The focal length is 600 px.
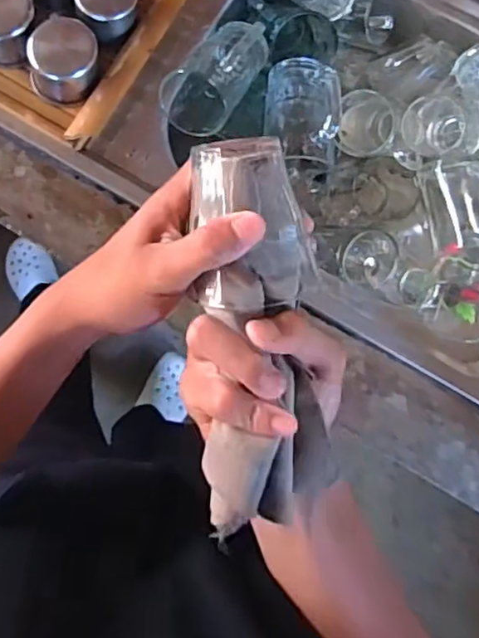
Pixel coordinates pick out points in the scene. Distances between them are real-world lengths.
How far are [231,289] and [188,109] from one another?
0.344 m

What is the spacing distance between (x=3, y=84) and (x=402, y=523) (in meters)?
1.282

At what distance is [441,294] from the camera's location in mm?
629

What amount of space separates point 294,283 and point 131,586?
185 millimetres

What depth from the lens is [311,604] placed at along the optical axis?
0.407 m

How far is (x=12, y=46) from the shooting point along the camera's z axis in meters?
0.520

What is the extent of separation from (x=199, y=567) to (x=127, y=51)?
44.0 centimetres

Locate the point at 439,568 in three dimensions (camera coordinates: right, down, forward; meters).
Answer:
(0.407, 0.486, 1.542)

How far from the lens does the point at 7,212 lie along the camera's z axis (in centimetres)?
56.7

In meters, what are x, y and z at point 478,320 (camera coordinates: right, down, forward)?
(0.220, -0.011, 0.622)

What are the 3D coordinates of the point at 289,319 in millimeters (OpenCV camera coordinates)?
(25, -5, 338)

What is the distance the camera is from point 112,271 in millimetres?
337

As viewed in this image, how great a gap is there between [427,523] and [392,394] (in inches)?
39.80

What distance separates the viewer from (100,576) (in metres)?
0.368

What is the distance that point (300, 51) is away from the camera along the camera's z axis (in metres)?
0.681

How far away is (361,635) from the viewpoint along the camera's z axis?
0.413m

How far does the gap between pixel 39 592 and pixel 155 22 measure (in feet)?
1.583

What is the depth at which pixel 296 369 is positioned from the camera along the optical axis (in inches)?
13.76
